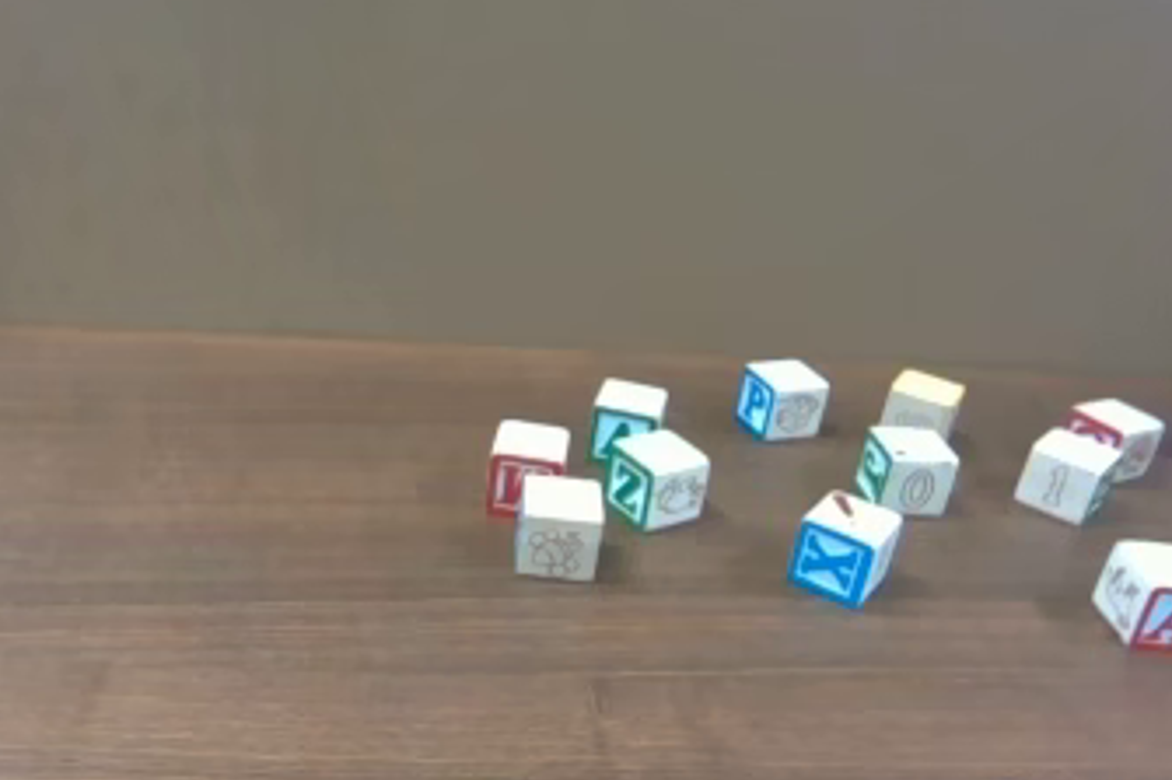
Could you tell me the width of the blue-marked cube at pixel column 848, row 536?
Roughly 1.4 inches.
Please report the distance between the lens and the blue-marked cube at pixel column 848, row 536.
Roughly 16.8 inches.
